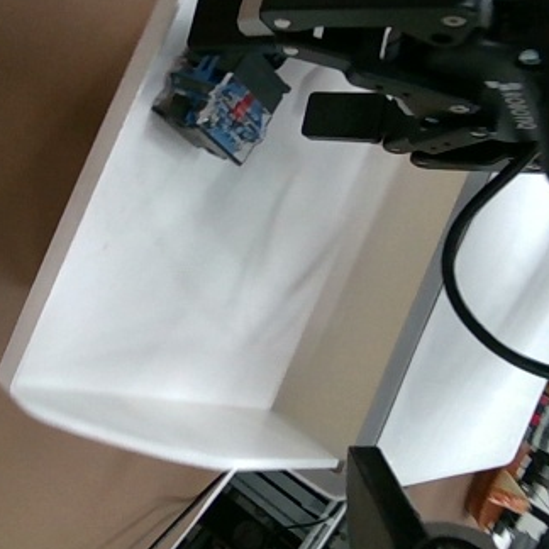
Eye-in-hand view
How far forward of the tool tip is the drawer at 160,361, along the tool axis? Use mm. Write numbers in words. One hundred seventy-five millimetres.
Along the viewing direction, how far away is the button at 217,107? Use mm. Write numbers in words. Two hundred eighty-two millimetres.
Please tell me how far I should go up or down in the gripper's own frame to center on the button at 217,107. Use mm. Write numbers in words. Ninety-eight millimetres up.
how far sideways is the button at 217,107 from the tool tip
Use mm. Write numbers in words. Eighteen millimetres right.
